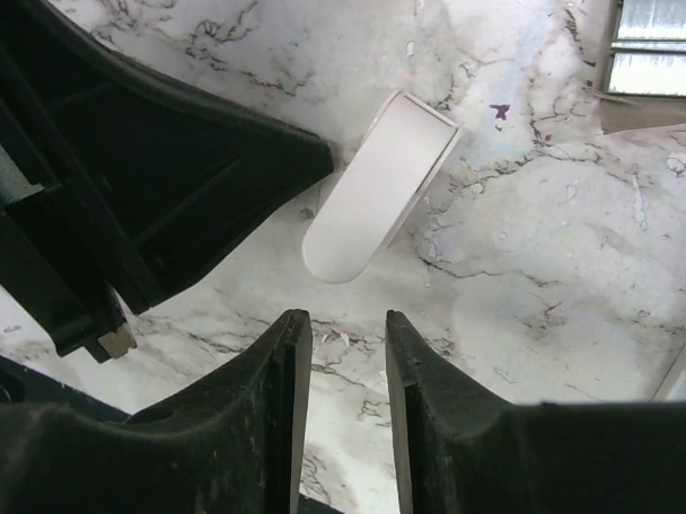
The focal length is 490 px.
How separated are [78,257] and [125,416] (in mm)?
175

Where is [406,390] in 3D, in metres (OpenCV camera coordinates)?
(0.011, 0.024, 0.086)

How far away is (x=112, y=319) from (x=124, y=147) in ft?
0.149

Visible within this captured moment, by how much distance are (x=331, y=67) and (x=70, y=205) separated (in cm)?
10.3

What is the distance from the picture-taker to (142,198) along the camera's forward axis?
0.461ft

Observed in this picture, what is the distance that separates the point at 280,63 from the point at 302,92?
1.3 cm

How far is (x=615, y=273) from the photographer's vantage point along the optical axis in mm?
176

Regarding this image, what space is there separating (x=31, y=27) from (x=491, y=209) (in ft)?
0.479

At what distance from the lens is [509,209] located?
17.9cm

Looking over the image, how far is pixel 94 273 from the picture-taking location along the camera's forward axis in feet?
0.434

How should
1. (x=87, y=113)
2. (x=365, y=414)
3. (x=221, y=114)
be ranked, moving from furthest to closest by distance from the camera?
(x=365, y=414) → (x=221, y=114) → (x=87, y=113)

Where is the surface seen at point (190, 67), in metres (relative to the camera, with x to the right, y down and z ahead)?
(-0.060, -0.074, 0.194)

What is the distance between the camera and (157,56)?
0.196 m

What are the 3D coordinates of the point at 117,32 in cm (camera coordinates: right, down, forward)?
(-8.9, -8.9, 19.7)

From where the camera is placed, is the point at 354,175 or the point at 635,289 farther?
the point at 635,289

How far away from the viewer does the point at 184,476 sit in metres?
0.051

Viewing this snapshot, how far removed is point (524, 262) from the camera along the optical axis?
18.4 centimetres

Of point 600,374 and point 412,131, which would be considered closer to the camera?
point 412,131

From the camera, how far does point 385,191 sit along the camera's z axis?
5.99 inches

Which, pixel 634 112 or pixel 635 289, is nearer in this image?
pixel 634 112

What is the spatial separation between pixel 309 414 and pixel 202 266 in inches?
4.40

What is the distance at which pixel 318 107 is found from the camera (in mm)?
186

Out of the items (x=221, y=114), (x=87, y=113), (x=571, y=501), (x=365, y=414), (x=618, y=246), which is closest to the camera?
(x=571, y=501)
